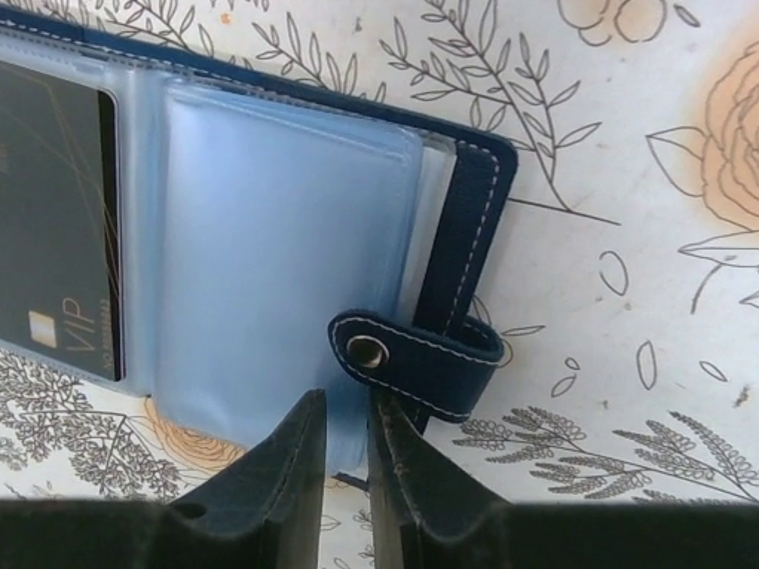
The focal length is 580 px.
How far should you strafe to line up with the card holder seen at (259, 208)? Roughly is fine.
Left by 2 centimetres.
How far is the credit card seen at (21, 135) from the end of the gripper fingers? Roughly is fine.
10 centimetres.
How far away from the fingertips is the flowered table cover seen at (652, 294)? Roughly is fine.
8 centimetres.
Teleop check — nudging the hand 1 centimetre forward, would it still be short of the card holder seen at (259, 208)?
Yep.
